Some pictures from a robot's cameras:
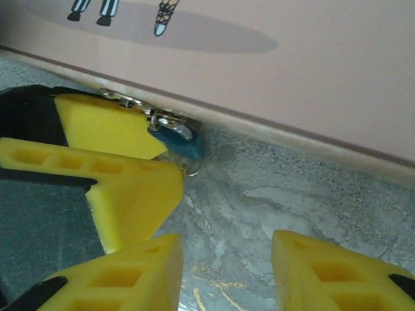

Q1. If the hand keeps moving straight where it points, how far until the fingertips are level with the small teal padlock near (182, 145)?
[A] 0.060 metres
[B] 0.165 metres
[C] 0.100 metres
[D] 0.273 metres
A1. A

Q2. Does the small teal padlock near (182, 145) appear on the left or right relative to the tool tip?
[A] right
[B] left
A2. B

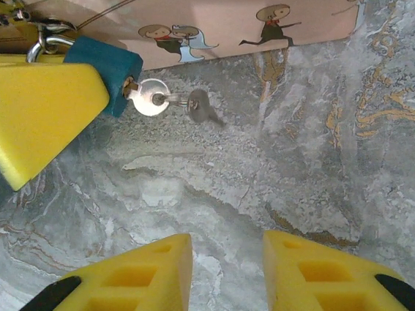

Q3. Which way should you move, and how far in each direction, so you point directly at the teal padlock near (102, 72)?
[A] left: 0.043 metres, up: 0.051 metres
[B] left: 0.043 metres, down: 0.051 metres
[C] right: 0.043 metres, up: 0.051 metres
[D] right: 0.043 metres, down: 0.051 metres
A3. A

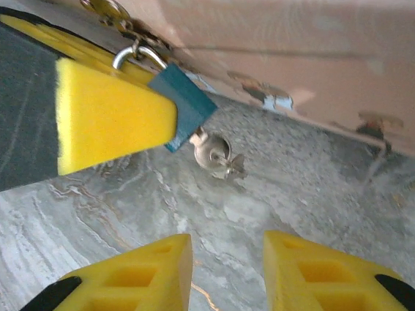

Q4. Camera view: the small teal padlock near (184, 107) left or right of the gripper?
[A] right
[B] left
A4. B

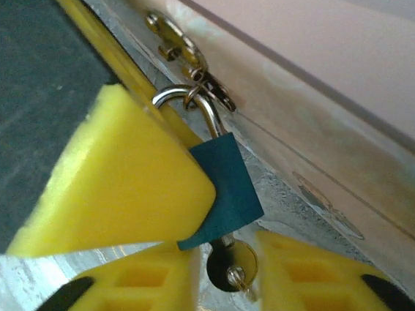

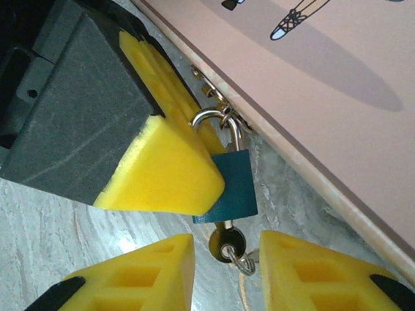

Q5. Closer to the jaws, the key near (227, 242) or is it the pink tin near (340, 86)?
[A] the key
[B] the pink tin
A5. A

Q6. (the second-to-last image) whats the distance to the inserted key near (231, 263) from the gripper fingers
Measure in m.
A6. 0.010 metres

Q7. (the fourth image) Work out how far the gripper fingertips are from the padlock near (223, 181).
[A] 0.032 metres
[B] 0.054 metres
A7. A

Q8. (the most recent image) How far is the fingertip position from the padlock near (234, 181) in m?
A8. 0.022 metres

